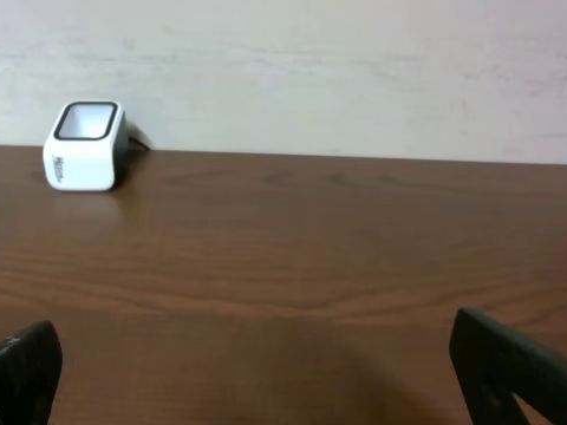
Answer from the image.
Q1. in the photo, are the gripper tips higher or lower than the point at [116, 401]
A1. In the photo, the gripper tips appear higher than the point at [116, 401].

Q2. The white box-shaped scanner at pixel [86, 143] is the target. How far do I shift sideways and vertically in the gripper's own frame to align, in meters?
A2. The alignment correction needed for the white box-shaped scanner at pixel [86, 143] in the gripper's own frame is 0.203m to the left and 0.050m down.

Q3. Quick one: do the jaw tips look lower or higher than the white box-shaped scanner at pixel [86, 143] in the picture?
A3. The jaw tips are lower in the picture.

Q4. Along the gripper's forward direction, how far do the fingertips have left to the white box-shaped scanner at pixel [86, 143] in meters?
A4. Counting only the direction the gripper points, the white box-shaped scanner at pixel [86, 143] is ahead of the jaw tips by 0.396m.

